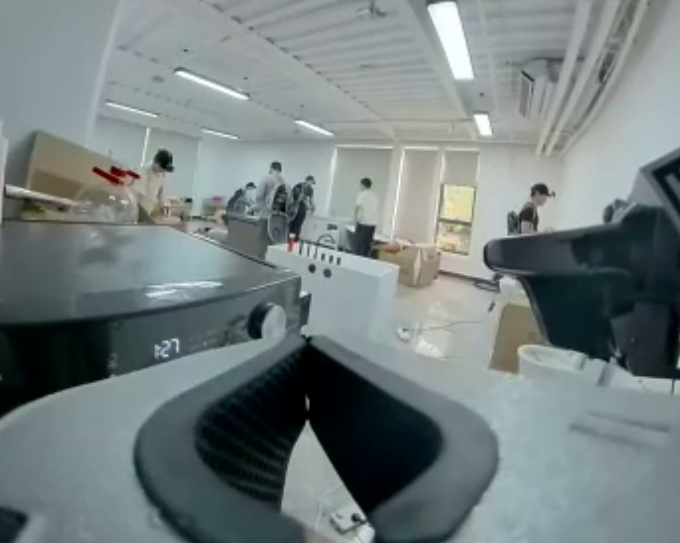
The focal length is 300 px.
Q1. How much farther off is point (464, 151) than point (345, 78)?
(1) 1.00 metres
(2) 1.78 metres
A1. (1)

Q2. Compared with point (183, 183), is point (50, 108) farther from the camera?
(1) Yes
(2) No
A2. (2)

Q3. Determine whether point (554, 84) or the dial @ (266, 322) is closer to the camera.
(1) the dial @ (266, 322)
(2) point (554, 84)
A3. (1)

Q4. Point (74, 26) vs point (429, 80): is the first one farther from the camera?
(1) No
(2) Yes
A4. (1)

